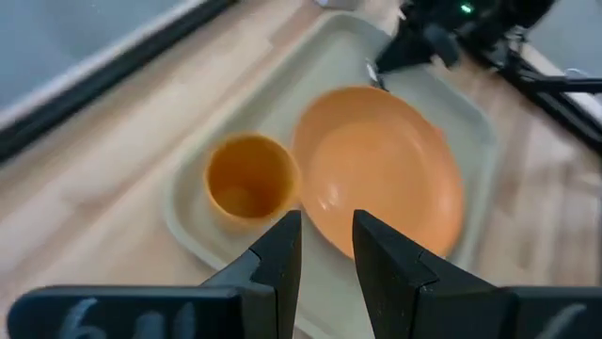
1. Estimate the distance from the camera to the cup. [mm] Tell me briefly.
323 mm or so.
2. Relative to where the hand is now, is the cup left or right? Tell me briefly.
Left, as far as I can tell.
